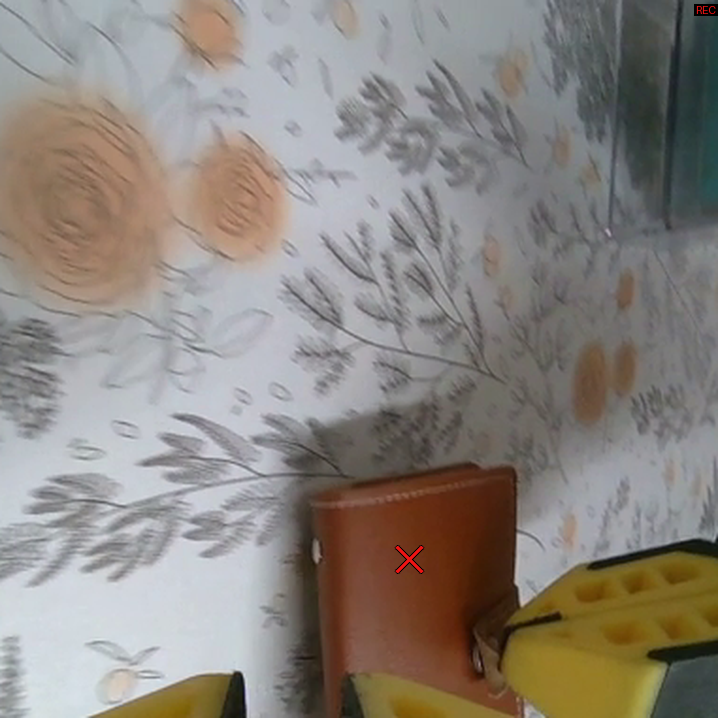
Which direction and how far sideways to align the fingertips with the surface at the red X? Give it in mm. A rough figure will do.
Estimate: 33mm to the right.

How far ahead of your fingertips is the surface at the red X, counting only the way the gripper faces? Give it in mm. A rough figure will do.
93mm in the pointing direction.

